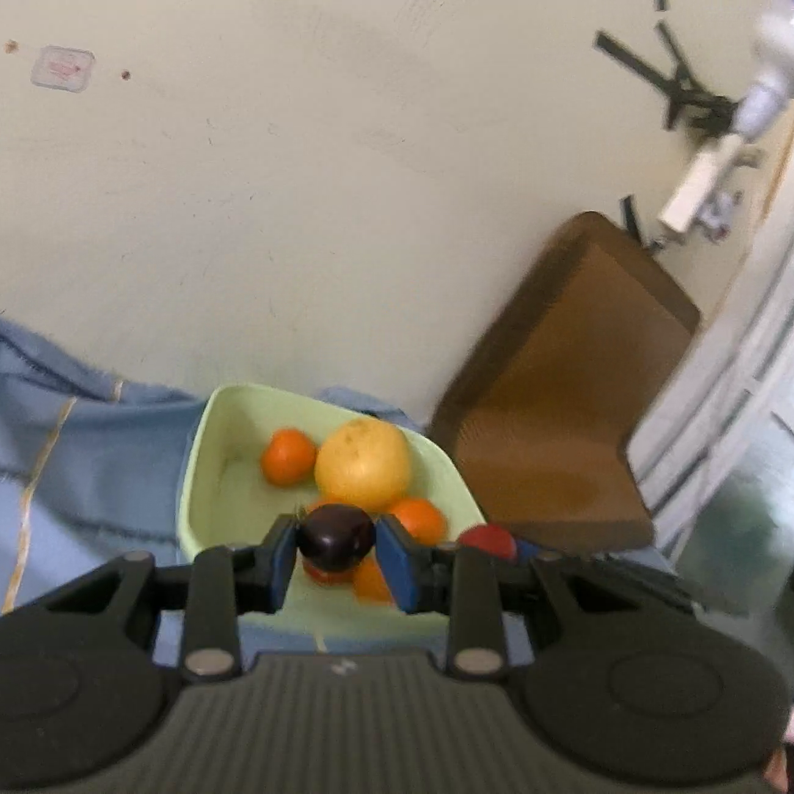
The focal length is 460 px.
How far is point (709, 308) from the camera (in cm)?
47.6
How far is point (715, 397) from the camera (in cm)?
50.8
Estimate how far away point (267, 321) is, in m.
0.311
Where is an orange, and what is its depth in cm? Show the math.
Location: (289, 453)
Edge pixels: (274, 485), (303, 433)
Apparent size = √((303 - 274)² + (485 - 433)²) = 60 px
Actual size ≈ 3.9 cm
Distance from the camera = focal length × actual size / apparent size = 460 × 3.9 / 60 = 29.9 cm
